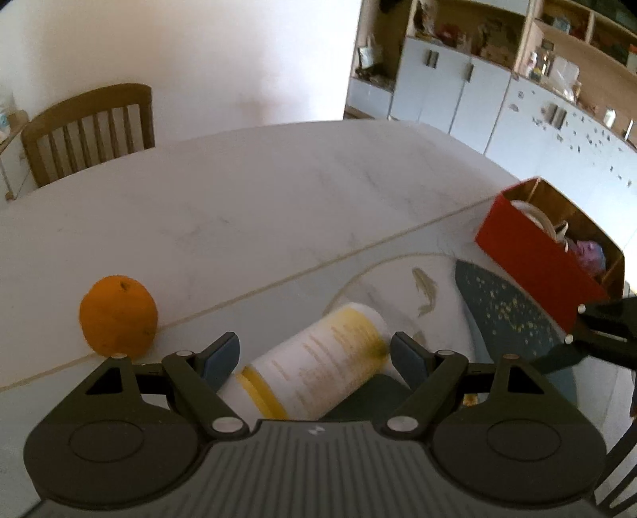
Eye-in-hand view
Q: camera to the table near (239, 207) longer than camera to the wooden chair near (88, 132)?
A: no
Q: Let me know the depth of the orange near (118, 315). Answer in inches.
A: about 5.5 in
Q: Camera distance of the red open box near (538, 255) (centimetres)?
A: about 23.1 cm
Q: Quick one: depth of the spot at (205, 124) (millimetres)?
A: about 946 mm
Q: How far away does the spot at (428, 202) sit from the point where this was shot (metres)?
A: about 0.338 m
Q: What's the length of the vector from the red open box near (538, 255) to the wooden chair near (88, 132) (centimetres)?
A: about 109.8 cm
